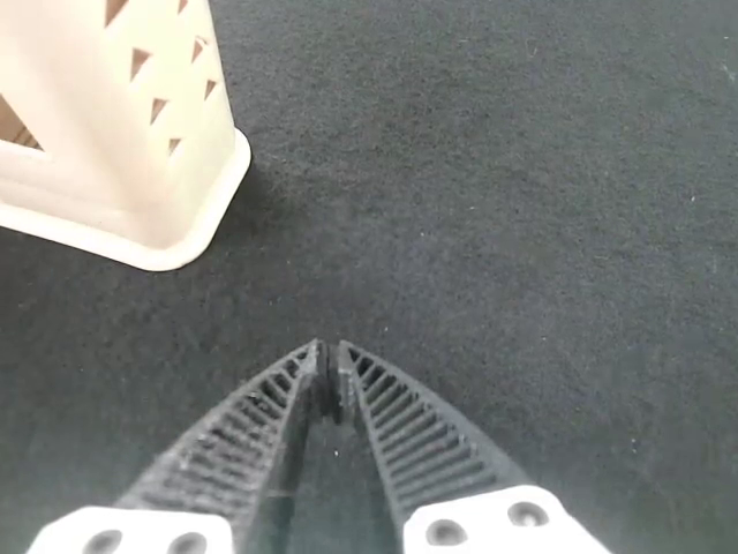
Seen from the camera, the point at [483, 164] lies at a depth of 21.0 cm.
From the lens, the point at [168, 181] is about 15.8 cm away.
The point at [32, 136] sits 14.6 cm from the camera.
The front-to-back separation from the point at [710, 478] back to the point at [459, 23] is 8.5 cm.
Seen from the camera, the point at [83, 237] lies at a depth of 18.0 cm.
